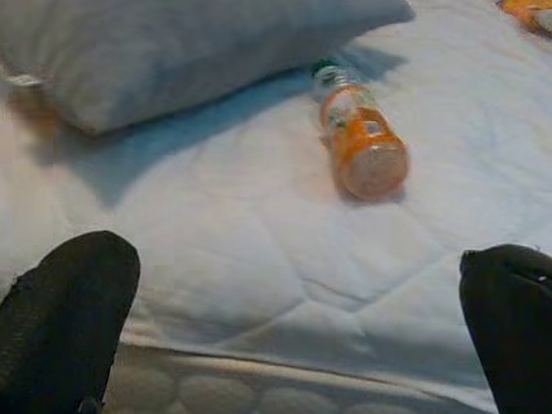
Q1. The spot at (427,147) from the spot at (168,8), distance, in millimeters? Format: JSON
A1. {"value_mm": 257}

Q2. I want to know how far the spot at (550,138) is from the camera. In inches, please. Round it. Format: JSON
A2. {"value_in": 20}

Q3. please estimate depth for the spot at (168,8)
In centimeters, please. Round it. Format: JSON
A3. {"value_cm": 41}

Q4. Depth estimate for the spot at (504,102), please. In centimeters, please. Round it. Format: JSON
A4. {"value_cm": 56}

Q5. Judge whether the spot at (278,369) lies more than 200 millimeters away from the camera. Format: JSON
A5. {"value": true}

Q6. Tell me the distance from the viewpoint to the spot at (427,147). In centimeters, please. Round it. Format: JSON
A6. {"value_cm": 49}

